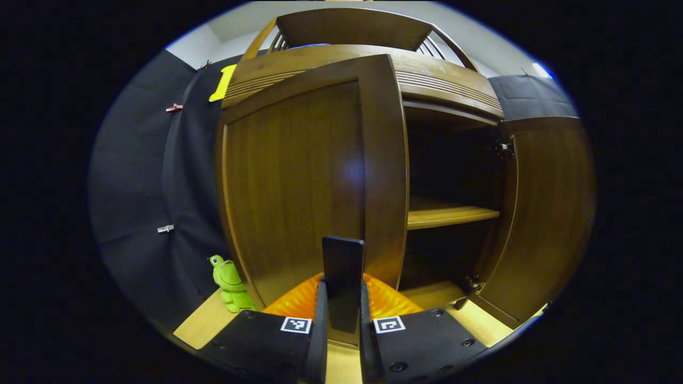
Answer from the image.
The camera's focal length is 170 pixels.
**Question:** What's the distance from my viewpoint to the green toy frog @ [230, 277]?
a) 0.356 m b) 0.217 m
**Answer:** a

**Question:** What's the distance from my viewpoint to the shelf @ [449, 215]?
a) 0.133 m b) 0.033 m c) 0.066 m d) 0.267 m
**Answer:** d

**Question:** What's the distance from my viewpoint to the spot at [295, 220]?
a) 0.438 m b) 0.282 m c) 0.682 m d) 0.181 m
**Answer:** d

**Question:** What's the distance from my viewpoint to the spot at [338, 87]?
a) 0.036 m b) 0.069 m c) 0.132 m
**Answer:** c

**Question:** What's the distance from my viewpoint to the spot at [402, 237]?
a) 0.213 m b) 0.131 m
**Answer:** b

